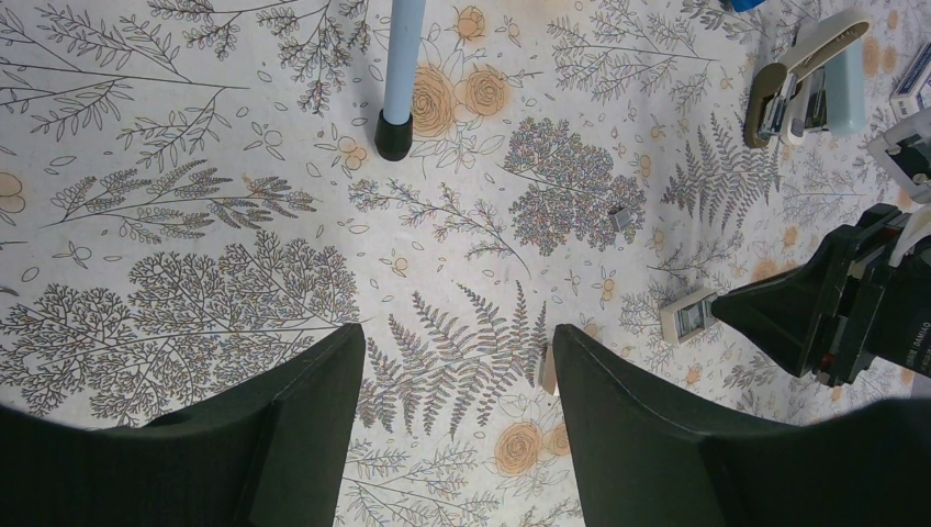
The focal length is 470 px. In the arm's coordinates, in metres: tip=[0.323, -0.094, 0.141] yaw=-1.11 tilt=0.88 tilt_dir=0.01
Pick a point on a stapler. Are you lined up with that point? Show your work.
Stapler: at (789, 107)
Spot straight below the gripper: (354, 278)
Error right in the image ≈ 0.372 m
Error up in the image ≈ 0.130 m
Image right, in the arm's axes = (cos(yaw), sin(yaw)) = (cos(-1.11), sin(-1.11)) = (0.445, -0.896)
Image up, in the arm's axes = (-sin(yaw), cos(yaw)) = (0.896, 0.445)
Move = error right × image right + error up × image up = 0.372 × (0.445, -0.896) + 0.130 × (0.896, 0.445) = (0.282, -0.275) m
New position = tip + move = (0.323, -0.094) + (0.282, -0.275) = (0.605, -0.369) m
Length of the move = √(0.282² + (-0.275)²) = 0.394 m
Lined up (within 0.02 m)? 0.394 ≥ 0.02, so no
